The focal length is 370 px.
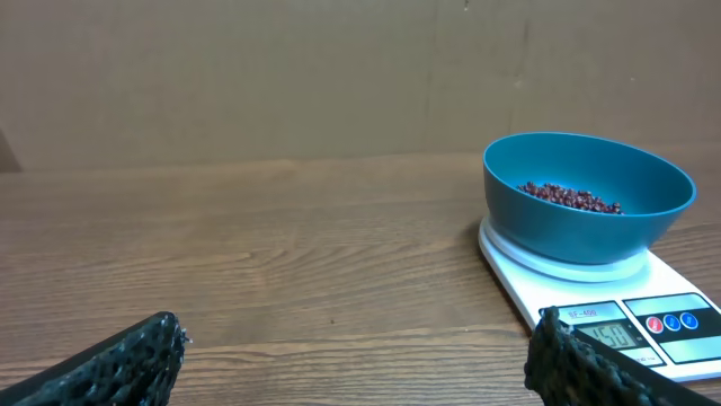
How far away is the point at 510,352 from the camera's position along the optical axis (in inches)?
10.92

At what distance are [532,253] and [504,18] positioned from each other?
387 mm

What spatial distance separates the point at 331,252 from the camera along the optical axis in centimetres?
38.9

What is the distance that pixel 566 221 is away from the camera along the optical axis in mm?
275

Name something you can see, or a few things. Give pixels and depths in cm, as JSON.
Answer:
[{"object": "scale", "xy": [614, 310], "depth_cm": 28.4}, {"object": "bowl", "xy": [586, 196], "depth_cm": 37.9}, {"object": "cardboard wall", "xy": [339, 79], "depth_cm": 55.8}]

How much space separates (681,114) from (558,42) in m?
0.279

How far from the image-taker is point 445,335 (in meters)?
0.293

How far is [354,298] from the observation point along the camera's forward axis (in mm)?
331

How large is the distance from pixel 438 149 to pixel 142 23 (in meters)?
0.476

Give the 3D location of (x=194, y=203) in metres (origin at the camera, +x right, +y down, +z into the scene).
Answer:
(-0.224, -0.001, 0.486)

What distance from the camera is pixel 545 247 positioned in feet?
0.991

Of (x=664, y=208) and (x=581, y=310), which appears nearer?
(x=581, y=310)

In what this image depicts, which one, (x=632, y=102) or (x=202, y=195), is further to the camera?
(x=632, y=102)

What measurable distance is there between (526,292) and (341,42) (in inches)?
16.55

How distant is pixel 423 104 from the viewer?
1.925 ft

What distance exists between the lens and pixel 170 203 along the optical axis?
1.601 ft

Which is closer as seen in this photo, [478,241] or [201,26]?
[478,241]

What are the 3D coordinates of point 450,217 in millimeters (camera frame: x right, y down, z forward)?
(106, 16, 443)
